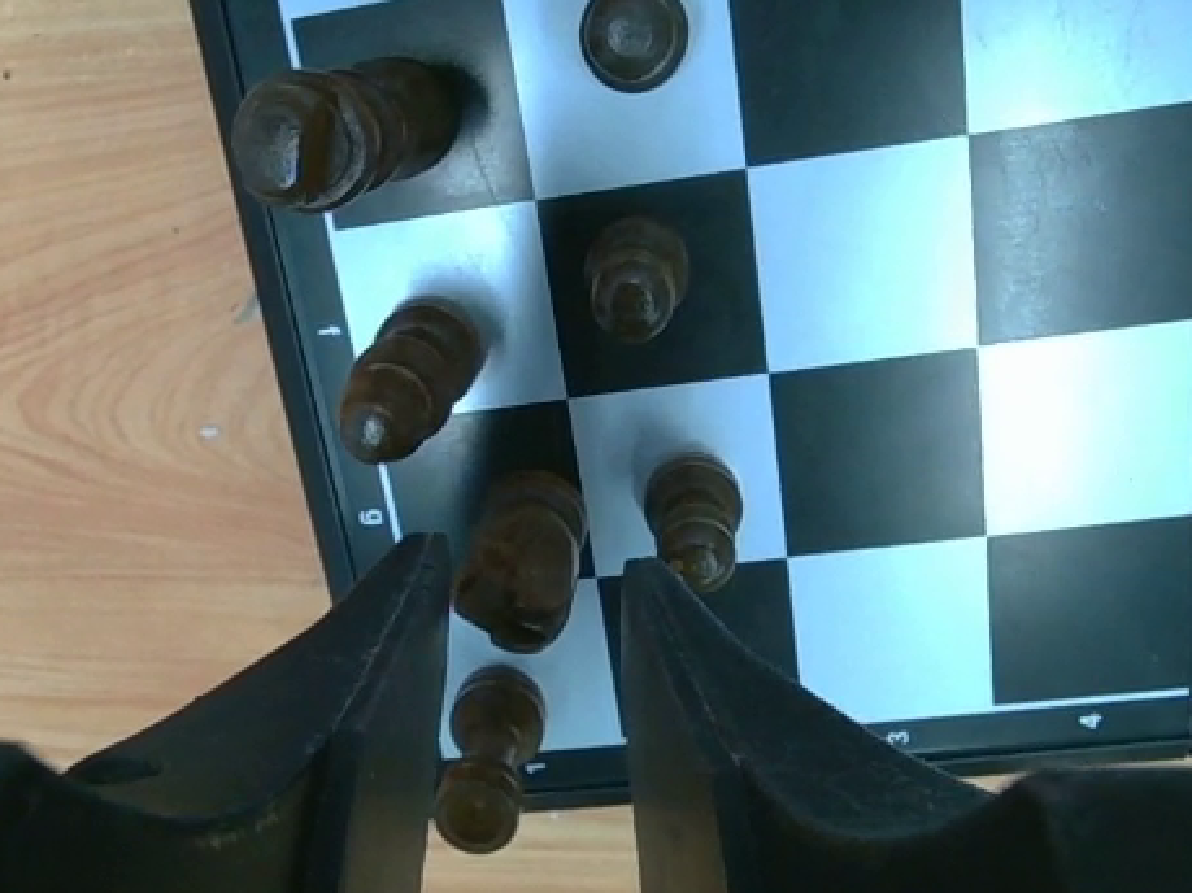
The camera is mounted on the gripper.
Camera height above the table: 19 centimetres
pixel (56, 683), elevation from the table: 0 centimetres
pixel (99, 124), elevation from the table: 0 centimetres
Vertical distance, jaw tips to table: 5 centimetres
